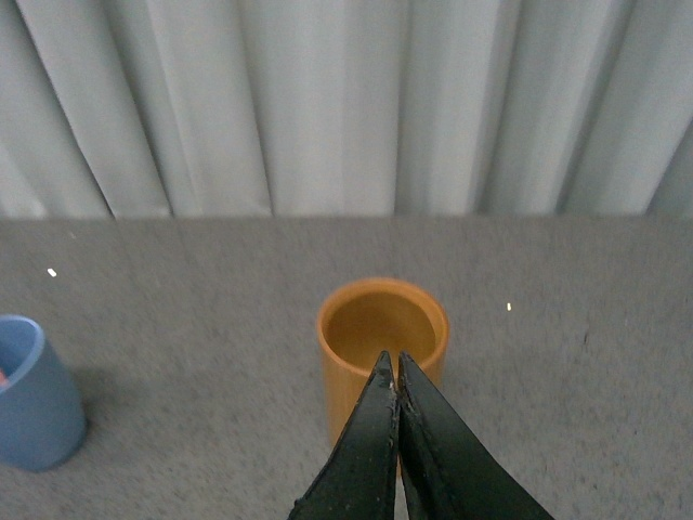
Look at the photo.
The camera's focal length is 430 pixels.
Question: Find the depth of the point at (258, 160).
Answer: 0.553 metres

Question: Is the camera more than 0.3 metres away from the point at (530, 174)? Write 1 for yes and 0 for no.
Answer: 1

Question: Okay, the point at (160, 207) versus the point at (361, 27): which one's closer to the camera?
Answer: the point at (361, 27)

